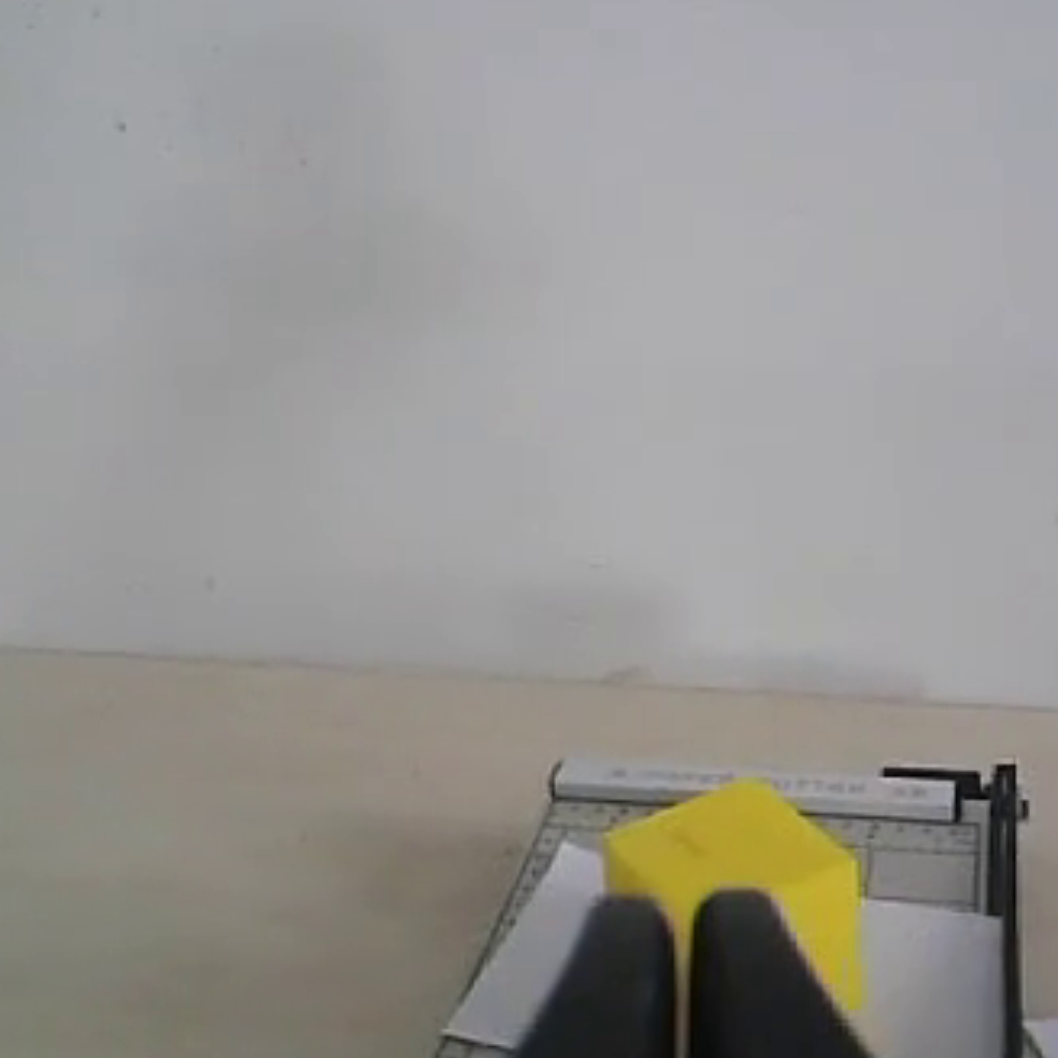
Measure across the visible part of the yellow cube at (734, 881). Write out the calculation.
True span ≈ 8.4 cm
Endpoints: (605, 852), (860, 910)
Span in pixels = sqrt((860 - 605)^2 + (910 - 852)^2) = 262 px
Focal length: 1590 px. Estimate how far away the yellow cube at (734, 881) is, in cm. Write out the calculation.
Depth = focal length * true span / span in pixels = 1590 * 8.4 / 262 = 51.0 cm
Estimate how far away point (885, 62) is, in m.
0.647
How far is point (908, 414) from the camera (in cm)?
72.0
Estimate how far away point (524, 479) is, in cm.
77.8
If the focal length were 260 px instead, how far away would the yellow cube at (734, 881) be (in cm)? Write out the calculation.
Depth = focal length * true span / span in pixels = 260 * 8.4 / 262 = 8.3 cm
